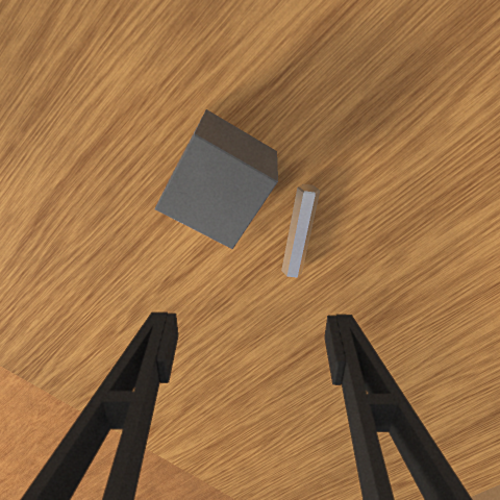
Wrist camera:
tool tip to the driver bit (cm)	8
forward reach from the jaw tips to the block (cm)	5
the block offset from gripper (L/R) (cm; count right as positive)	-1
depth at the spot at pixel (x=430, y=369) (cm)	24
remaining fingertip advance to the spot at pixel (x=405, y=125) (cm)	8
